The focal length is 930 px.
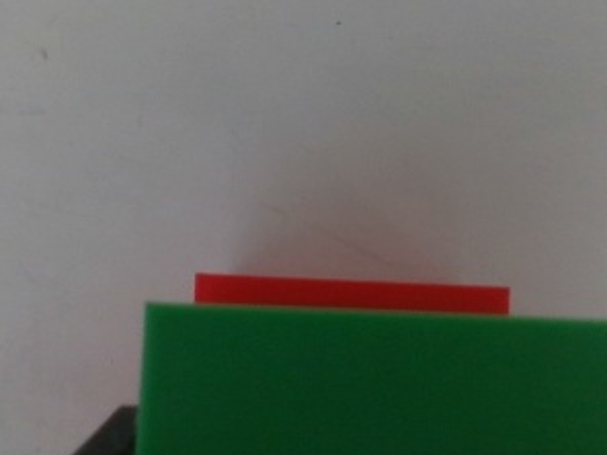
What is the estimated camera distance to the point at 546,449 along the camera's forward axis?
0.103 meters

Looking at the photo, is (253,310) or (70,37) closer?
(253,310)

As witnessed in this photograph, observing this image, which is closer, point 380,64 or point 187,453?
point 187,453

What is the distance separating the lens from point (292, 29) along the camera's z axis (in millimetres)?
201

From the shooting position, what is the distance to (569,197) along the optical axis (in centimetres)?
19.9

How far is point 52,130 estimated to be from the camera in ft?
0.657

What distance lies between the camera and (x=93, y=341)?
198mm

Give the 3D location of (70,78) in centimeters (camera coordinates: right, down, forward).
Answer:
(-5.0, -3.2, 20.1)

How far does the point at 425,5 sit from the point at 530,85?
0.094ft

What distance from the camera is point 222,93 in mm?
200

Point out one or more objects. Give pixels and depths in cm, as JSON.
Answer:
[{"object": "green cube", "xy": [382, 445], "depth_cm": 10.4}, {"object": "red cube", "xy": [353, 294], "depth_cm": 19.3}]

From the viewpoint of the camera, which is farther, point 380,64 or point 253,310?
point 380,64

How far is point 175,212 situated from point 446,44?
69 mm

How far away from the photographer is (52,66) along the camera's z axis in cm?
20.1

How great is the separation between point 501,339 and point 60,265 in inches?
4.66

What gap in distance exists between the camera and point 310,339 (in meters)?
0.107

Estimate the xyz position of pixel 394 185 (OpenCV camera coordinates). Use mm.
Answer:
(20, -9, 199)

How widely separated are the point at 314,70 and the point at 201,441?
0.370 feet
